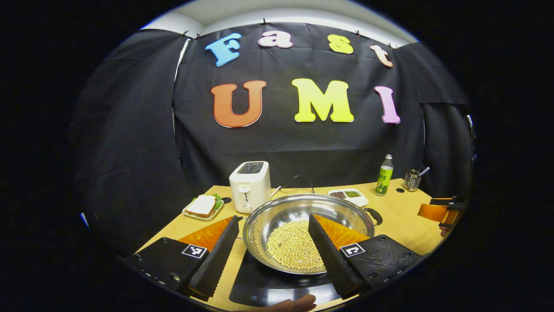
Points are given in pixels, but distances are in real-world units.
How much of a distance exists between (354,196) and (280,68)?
823mm

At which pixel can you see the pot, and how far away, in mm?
(303, 232), 283 mm

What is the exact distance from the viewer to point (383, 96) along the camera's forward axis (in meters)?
0.591

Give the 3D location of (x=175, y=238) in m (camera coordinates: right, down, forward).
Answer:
(-0.294, 0.269, 0.252)

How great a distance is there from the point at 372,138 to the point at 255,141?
677 millimetres

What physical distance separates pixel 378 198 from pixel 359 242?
1.870ft

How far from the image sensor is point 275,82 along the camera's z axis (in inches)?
25.43

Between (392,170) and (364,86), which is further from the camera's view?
(364,86)

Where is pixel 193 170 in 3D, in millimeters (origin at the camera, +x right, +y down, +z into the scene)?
(-485, 84, 715)

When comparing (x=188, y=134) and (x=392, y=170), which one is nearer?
(x=392, y=170)

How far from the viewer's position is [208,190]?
639mm

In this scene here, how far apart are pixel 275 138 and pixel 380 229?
2.118 ft

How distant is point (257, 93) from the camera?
0.657 meters

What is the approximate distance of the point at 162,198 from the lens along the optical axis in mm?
520

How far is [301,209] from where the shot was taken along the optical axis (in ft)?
1.140

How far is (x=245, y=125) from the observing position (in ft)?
2.259

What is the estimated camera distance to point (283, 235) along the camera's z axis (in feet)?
0.911

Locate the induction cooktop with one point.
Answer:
(268, 288)
